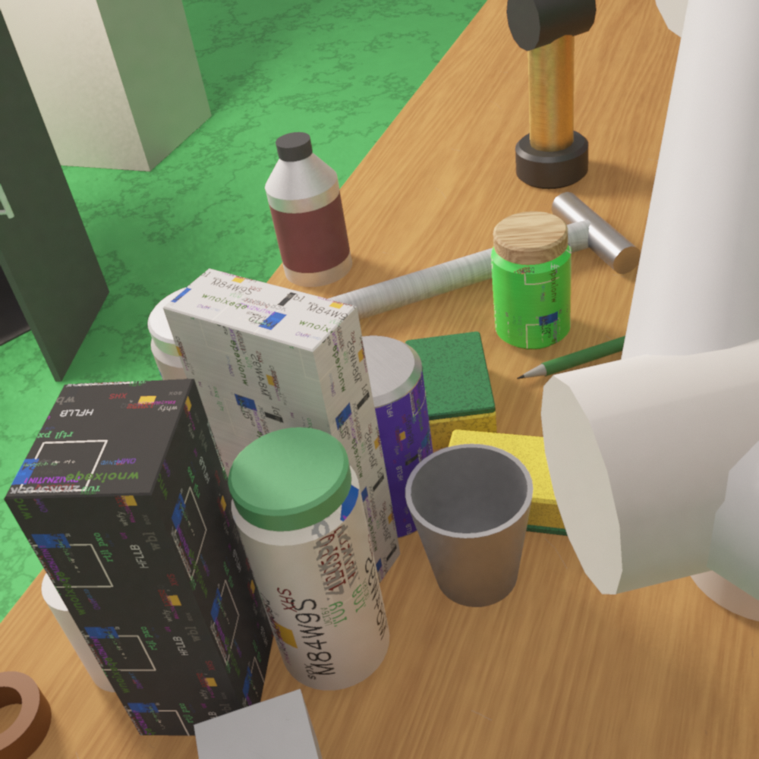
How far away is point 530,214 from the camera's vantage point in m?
0.69

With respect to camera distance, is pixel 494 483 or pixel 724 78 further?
pixel 494 483

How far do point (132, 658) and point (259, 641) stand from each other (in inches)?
3.27

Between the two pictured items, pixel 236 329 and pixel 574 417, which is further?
pixel 236 329

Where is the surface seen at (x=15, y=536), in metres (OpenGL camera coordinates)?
(-0.629, -0.272, -1.567)

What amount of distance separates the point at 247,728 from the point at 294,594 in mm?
68

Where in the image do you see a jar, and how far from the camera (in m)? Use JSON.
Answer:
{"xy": [531, 279], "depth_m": 0.668}

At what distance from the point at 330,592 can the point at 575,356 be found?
0.32 metres

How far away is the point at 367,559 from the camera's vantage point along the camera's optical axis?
0.47 metres

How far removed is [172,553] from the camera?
15.54 inches

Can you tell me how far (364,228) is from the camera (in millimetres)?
896

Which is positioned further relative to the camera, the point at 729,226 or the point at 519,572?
the point at 519,572

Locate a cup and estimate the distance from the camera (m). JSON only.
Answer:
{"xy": [471, 506], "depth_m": 0.559}

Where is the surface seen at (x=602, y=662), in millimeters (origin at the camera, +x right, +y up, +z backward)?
(123, -157, -502)

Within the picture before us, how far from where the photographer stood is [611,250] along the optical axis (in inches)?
30.39

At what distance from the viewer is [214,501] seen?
44.7 cm

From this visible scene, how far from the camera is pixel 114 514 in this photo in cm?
38.1

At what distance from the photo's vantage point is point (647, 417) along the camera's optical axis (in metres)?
0.26

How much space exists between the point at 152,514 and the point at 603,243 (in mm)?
525
